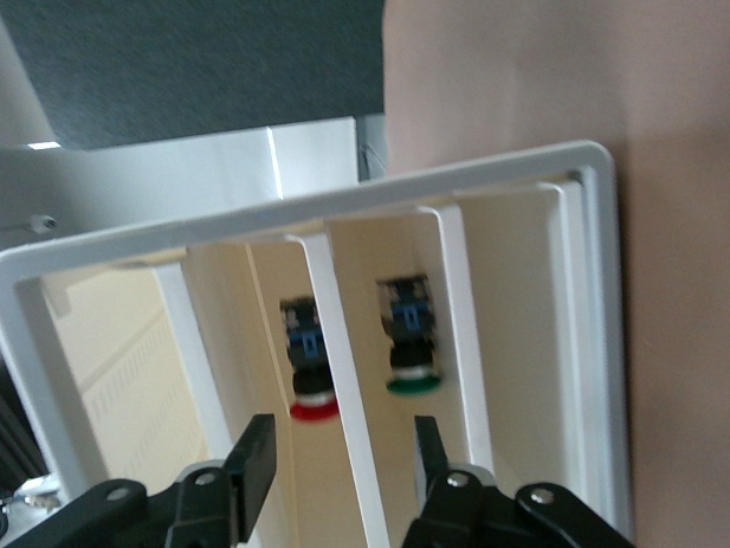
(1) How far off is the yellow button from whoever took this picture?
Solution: I can't find the yellow button in this picture.
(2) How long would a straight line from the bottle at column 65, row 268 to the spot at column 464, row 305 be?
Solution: The camera can't see the bottle from here.
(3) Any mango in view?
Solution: No
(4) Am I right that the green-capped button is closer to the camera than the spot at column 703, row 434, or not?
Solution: No
